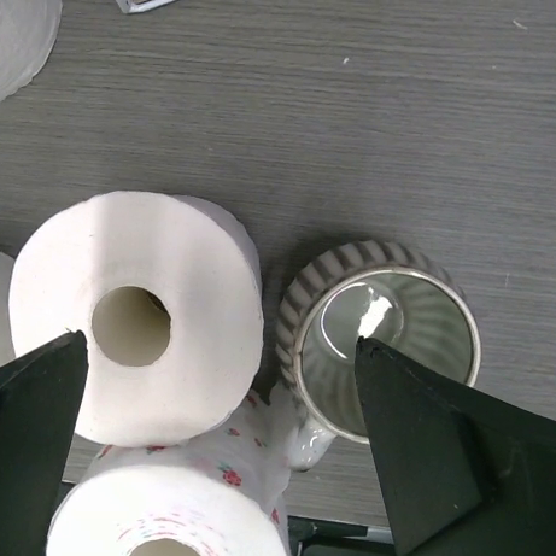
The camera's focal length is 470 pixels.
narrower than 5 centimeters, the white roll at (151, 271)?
No
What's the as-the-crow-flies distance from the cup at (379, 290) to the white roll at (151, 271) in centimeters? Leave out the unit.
15.2
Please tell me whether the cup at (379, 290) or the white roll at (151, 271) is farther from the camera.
cup
